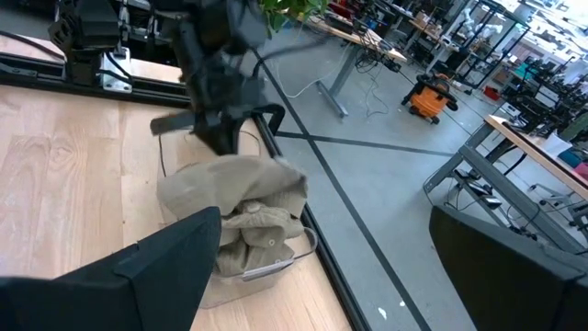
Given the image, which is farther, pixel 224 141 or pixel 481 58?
pixel 481 58

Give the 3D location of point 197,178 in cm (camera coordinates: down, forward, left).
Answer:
(1.4, 33.5, 11.0)

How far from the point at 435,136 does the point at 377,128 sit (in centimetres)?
104.2

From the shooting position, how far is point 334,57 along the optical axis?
424.0 centimetres

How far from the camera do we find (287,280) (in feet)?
1.52

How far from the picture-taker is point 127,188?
18.35 inches

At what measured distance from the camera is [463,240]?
0.09 meters

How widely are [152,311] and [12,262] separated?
1.330 feet

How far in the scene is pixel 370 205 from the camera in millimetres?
2111

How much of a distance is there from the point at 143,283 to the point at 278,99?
2.71 m

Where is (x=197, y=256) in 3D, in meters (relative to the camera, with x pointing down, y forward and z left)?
(0.026, 0.086, 0.028)

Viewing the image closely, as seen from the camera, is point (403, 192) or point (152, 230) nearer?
point (152, 230)

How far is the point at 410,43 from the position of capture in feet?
17.50

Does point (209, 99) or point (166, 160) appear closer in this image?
point (209, 99)

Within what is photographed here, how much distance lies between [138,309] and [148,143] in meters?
0.55

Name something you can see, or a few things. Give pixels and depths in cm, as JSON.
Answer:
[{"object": "crumpled beige hat", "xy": [243, 207], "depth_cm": 36.0}]

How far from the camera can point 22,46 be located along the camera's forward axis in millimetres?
590

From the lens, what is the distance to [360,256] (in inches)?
67.42
